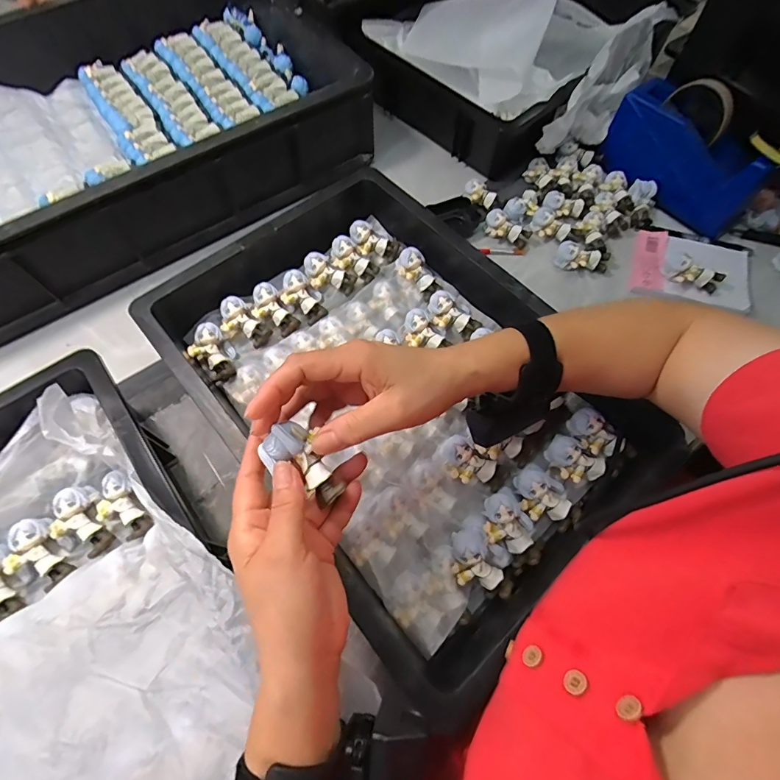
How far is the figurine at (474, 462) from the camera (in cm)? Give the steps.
Endpoints: (439, 452), (503, 452)
Actual size ≈ 5.9 cm
Size in the image = 503 - 439 = 64 px
Focal length ≈ 410 px
Depth = focal length * actual size / size in the image = 410 * 5.9 / 64 = 37.8 cm
